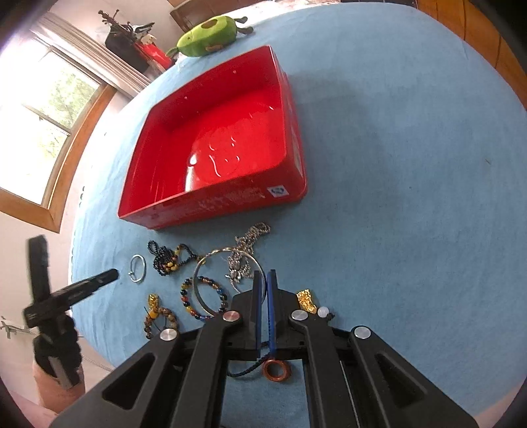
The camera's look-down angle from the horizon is 61 degrees.
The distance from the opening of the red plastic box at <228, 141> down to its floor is 7 cm.
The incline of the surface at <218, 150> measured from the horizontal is 1 degree.
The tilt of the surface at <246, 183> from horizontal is 90 degrees.
